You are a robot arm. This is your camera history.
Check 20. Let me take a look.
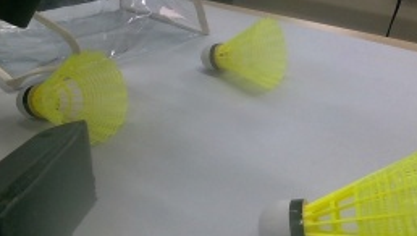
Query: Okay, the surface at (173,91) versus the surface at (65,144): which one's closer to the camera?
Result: the surface at (65,144)
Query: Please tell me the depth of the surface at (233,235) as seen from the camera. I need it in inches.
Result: 7.1in
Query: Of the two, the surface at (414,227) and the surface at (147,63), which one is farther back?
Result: the surface at (147,63)
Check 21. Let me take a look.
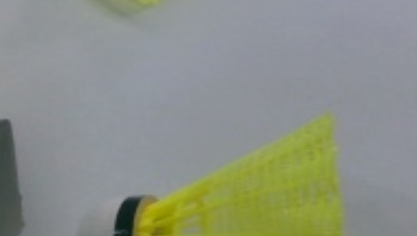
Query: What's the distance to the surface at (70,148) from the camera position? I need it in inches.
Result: 7.5in
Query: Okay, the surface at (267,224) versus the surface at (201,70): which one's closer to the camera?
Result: the surface at (267,224)
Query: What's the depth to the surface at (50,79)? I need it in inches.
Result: 8.9in
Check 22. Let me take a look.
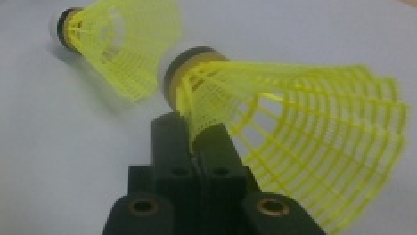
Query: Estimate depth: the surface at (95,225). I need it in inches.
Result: 6.5in
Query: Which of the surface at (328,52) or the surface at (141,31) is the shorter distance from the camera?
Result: the surface at (141,31)
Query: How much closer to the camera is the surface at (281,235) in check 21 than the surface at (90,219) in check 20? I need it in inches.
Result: 3.4in
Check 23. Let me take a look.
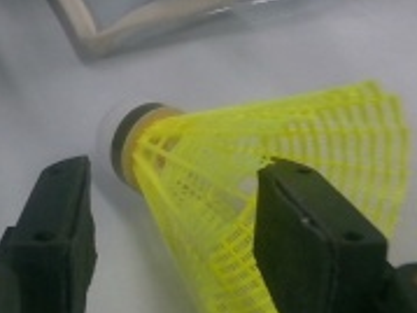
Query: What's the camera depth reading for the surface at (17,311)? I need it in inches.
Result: 2.4in
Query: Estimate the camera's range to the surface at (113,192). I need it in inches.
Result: 6.2in
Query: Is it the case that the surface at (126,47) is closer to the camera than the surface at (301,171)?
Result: nope
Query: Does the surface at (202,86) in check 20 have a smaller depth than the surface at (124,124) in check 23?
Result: nope
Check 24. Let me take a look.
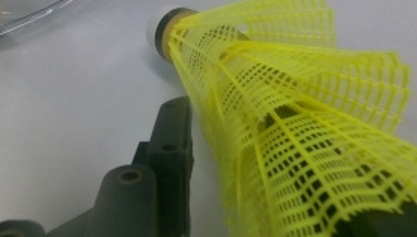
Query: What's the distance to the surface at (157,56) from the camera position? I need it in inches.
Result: 6.6in
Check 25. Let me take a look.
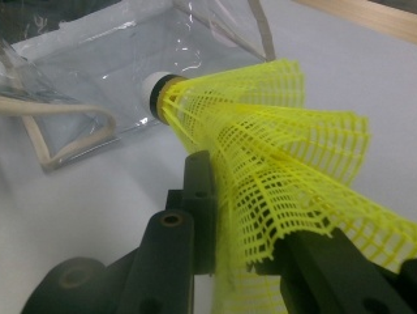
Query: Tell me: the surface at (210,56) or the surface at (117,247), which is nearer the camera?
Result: the surface at (117,247)
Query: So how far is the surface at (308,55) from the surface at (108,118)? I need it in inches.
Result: 8.4in
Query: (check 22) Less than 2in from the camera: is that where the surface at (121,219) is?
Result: nope
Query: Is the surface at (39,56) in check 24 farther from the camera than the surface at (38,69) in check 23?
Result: nope
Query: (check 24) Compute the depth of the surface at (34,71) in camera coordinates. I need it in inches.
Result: 6.6in
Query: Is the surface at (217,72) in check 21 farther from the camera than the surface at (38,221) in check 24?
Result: yep
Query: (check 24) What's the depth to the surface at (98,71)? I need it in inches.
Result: 6.4in
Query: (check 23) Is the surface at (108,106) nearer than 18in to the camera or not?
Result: yep
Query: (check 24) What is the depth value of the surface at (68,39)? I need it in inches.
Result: 7.1in
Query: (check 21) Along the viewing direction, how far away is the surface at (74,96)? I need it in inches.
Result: 8.5in
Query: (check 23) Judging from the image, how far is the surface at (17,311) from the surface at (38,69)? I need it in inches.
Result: 6.2in
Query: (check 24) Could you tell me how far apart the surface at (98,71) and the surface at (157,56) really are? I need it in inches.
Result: 1.2in
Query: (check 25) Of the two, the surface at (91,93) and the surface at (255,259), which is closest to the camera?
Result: the surface at (255,259)
